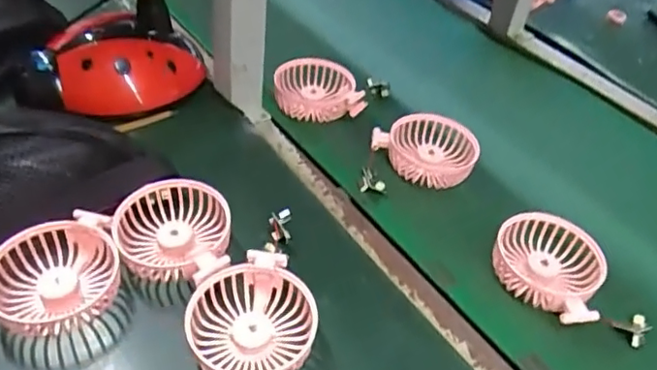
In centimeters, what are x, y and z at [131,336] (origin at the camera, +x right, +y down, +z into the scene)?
(-14.7, 11.3, 42.8)

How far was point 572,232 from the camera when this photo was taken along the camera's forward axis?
0.503 m

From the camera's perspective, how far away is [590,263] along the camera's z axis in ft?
1.598

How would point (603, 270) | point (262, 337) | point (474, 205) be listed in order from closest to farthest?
point (262, 337) < point (603, 270) < point (474, 205)

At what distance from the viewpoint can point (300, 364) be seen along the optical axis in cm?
40.0

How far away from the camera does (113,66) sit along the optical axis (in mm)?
581

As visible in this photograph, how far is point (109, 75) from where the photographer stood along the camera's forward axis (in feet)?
1.923

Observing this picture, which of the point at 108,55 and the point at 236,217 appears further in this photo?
the point at 108,55

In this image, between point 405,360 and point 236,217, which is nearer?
point 405,360

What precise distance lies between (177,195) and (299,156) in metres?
0.135

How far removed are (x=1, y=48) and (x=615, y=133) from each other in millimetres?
960

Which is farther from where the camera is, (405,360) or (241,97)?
(241,97)

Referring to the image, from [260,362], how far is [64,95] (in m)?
0.386

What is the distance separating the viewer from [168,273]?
0.443 m

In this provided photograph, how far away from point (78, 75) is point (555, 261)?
1.615 ft

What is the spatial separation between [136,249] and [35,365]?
0.106 metres

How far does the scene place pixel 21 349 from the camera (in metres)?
0.401

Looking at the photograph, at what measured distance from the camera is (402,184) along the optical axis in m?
0.566

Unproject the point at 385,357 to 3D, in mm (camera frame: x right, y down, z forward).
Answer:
(41, 124, 411)

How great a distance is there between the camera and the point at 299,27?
3.804 ft

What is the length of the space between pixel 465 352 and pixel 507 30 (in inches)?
20.68

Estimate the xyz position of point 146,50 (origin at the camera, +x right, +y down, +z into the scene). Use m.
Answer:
(-0.184, -0.136, 0.584)

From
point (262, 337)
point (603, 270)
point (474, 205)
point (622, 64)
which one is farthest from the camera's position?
point (622, 64)
